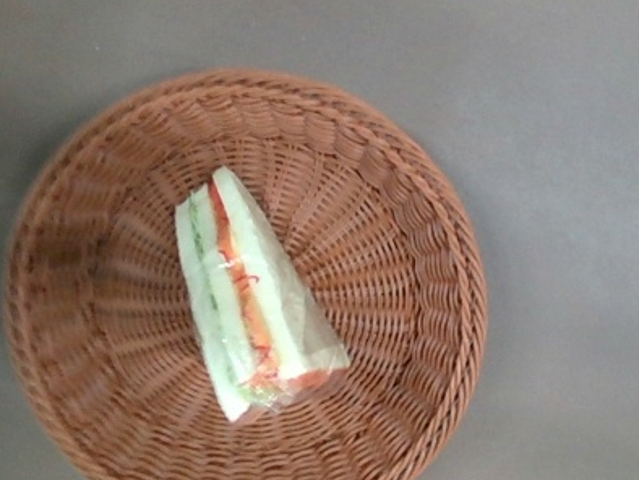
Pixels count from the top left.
Seen from the camera, the spot at pixel (174, 278) lies at a depth of 42 cm.
The spot at pixel (599, 479) and the spot at pixel (90, 197) are 40 cm apart.
The photo places the spot at pixel (70, 255) at a depth of 41 cm.
